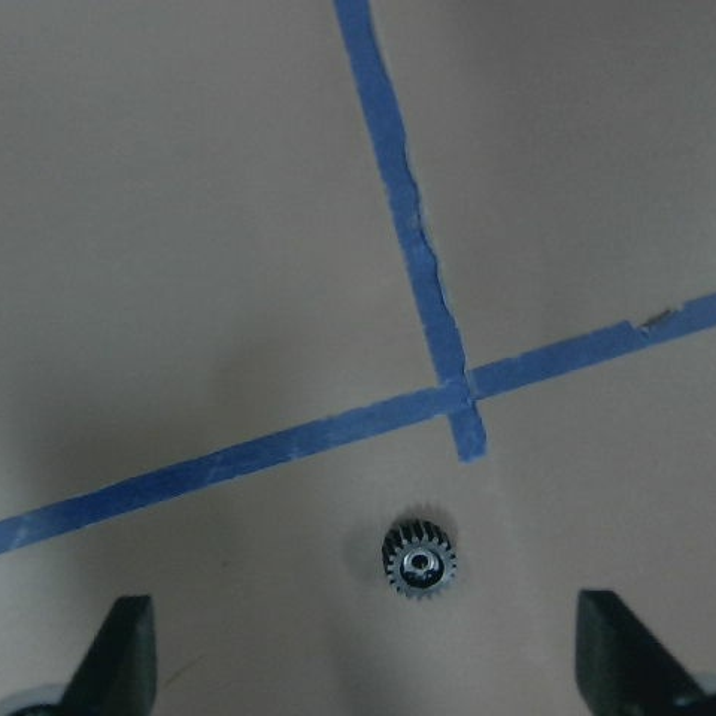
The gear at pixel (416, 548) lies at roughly 20.9 cm from the camera.
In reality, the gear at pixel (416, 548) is 2.1 cm wide.
